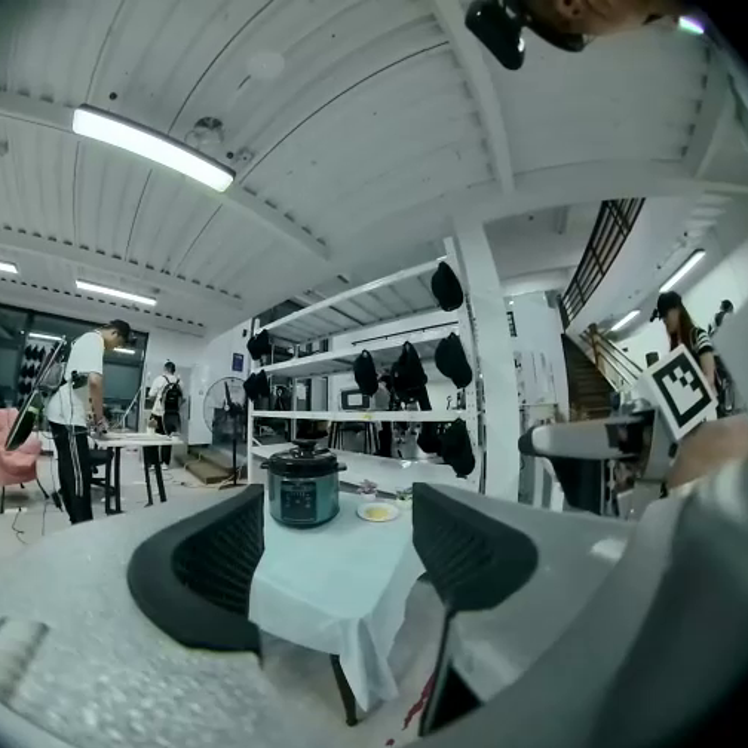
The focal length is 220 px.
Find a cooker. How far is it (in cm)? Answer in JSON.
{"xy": [304, 490], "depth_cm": 63.9}
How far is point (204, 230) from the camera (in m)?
1.973
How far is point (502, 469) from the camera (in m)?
1.188
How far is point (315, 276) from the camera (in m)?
3.012
